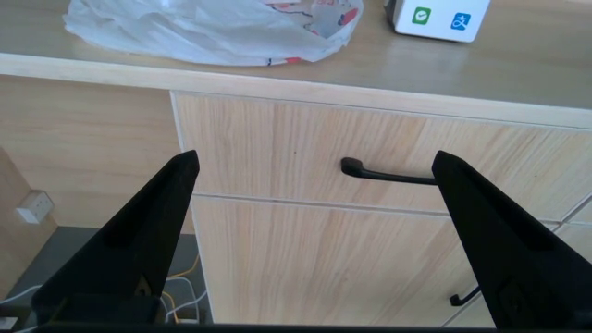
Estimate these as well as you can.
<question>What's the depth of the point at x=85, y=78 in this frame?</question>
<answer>25.3 cm.</answer>
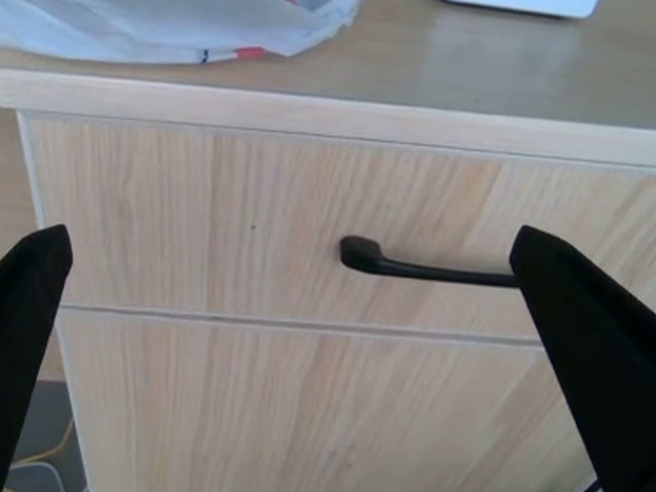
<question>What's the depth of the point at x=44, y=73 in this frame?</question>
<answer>23.3 cm.</answer>
